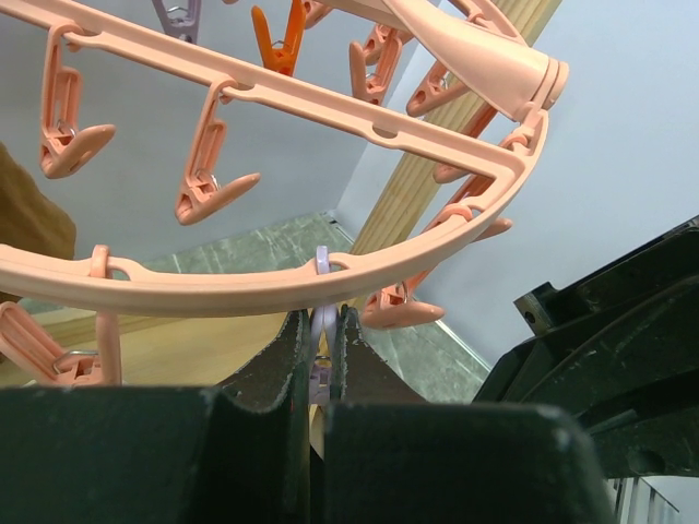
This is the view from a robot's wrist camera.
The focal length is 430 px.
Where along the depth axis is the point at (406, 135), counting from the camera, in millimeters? ~154 mm
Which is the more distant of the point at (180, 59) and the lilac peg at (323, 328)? the point at (180, 59)
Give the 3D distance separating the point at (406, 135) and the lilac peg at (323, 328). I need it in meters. ~0.077 m
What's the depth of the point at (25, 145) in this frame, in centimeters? ~38.4 cm
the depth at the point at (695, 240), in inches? ~4.7 in
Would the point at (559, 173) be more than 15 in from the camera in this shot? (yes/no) yes
